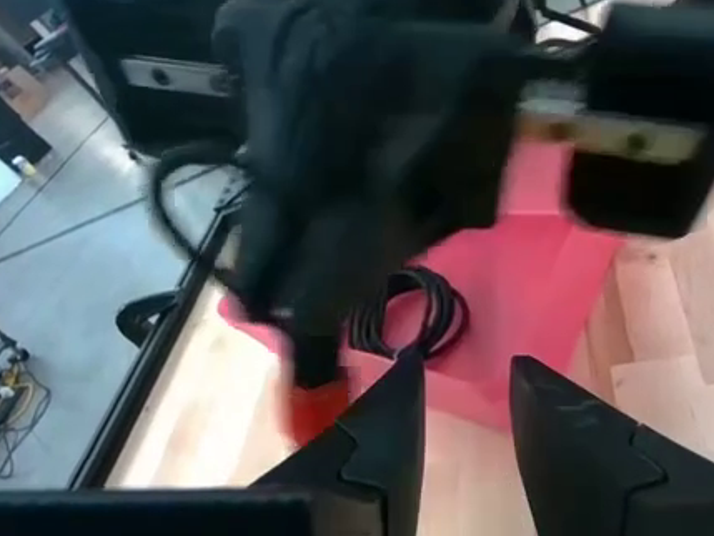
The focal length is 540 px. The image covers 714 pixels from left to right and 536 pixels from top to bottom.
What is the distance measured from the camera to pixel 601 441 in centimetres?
6.5

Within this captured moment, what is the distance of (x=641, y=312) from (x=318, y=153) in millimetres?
253

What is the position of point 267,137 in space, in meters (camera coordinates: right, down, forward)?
(-0.019, -0.028, 0.121)

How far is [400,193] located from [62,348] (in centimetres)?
301.0

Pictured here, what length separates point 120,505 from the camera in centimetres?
3.6

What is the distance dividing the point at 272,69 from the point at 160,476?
386mm

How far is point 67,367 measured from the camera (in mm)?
2593

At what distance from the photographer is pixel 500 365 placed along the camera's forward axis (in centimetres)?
32.4

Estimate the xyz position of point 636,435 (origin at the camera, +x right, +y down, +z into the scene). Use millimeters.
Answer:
(37, 22, 66)

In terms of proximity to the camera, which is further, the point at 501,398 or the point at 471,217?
the point at 501,398

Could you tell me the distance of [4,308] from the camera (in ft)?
11.546

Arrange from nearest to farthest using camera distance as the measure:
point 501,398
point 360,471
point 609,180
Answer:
point 360,471
point 609,180
point 501,398

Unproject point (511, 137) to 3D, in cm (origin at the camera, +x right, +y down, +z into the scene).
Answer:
(3.9, -3.3, 13.3)

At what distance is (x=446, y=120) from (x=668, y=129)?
59 mm

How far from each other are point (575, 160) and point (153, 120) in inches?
5.41

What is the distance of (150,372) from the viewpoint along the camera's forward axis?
0.524 meters

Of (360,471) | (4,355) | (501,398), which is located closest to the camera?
(360,471)

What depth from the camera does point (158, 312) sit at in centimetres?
56.8

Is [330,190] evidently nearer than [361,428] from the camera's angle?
No

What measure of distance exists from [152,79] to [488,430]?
0.785 feet

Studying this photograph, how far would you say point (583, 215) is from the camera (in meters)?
0.157

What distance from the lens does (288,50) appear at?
128 millimetres

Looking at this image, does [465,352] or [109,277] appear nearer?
[465,352]
